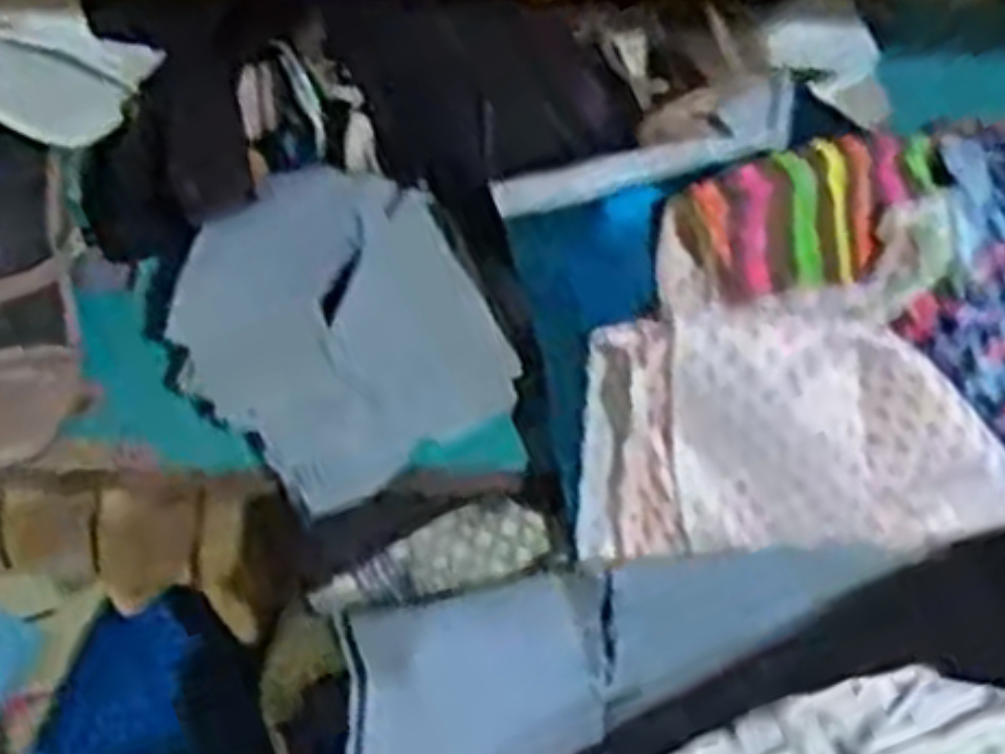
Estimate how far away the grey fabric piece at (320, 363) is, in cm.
86.9
